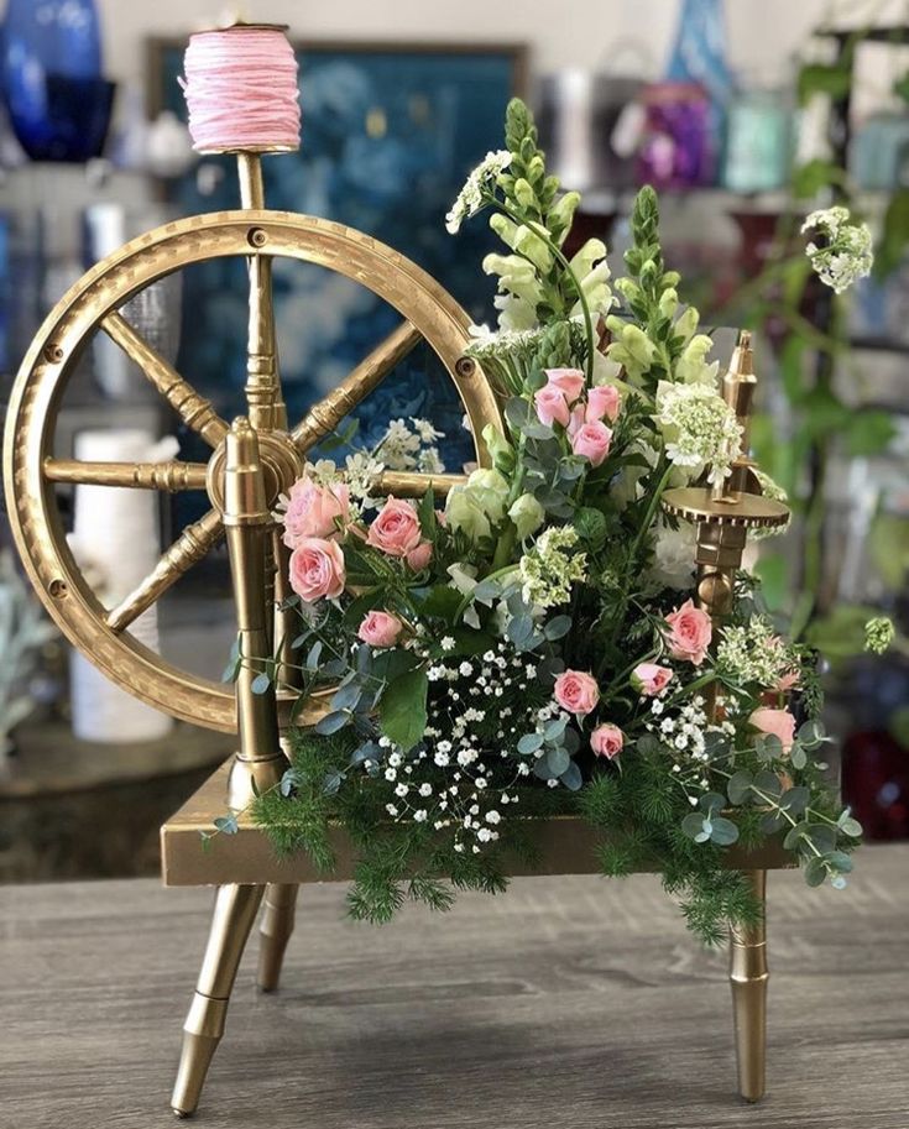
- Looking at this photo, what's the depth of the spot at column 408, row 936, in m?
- Roughly 1.70 meters.
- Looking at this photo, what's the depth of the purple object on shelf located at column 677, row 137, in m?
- Roughly 3.15 meters.
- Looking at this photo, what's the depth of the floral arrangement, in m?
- Roughly 1.42 meters.
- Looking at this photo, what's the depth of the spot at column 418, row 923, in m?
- Roughly 1.73 meters.
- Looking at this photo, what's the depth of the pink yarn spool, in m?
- Roughly 1.46 meters.
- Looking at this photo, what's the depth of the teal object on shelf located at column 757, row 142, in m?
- Roughly 3.15 meters.
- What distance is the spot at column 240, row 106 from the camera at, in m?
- I'd say 1.47 meters.
